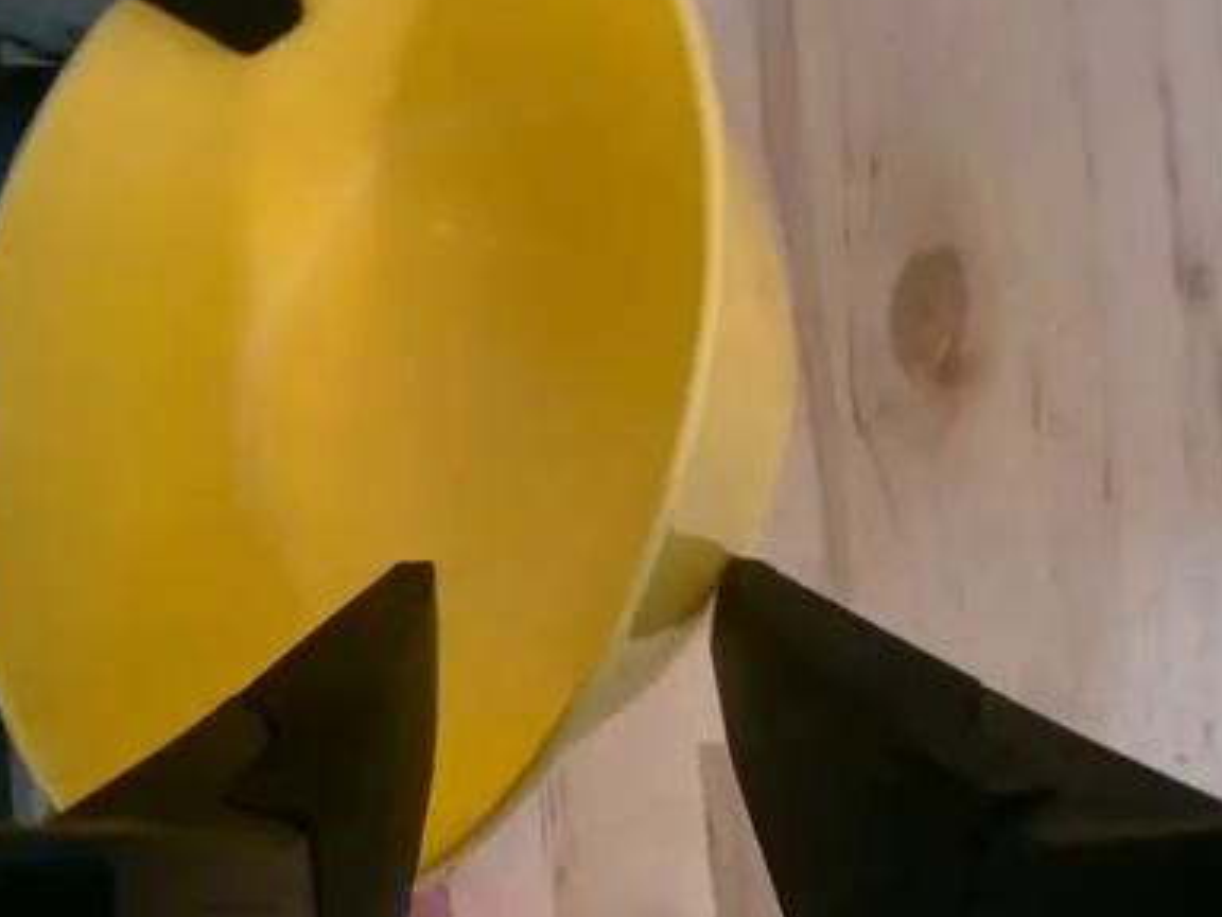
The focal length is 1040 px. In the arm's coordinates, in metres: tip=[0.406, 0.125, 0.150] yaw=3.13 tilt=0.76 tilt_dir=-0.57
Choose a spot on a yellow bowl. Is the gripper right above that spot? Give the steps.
Yellow bowl: at (383, 313)
Where the gripper would land: (975, 522)
Error right in the image ≈ -0.050 m
Error up in the image ≈ 0.035 m
Image right, in the arm's axes = (cos(yaw), sin(yaw)) = (cos(3.13), sin(3.13)) = (-1.000, 0.012)
Image up, in the arm's axes = (-sin(yaw), cos(yaw)) = (-0.012, -1.000)
Move = error right * image right + error up * image up = -0.050 * (-1.000, 0.012) + 0.035 * (-0.012, -1.000) = (0.050, -0.036) m
Target = tip + move = (0.406, 0.125) + (0.050, -0.036) = (0.456, 0.089) m
Distance to move = sqrt(0.050^2 + (-0.036)^2) = 0.062 m
Lined up (within 0.02 m)? 0.062 >= 0.02, so no
